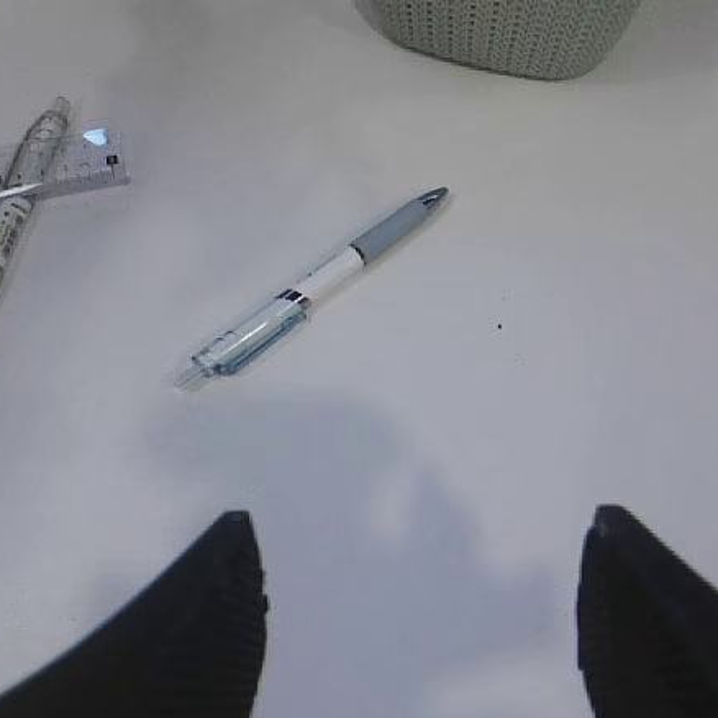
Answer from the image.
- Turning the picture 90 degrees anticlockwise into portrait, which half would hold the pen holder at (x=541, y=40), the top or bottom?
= top
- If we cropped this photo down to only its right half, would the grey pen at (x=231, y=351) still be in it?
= no
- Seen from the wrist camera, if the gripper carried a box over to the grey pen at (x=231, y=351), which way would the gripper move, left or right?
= left
